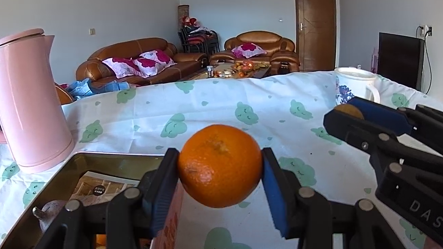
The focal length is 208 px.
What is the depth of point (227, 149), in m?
0.100
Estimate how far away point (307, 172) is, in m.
0.242
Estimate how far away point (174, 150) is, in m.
0.108
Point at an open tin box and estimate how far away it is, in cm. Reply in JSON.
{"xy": [66, 194], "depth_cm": 18.7}
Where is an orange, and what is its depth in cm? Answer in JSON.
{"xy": [220, 166], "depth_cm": 9.4}
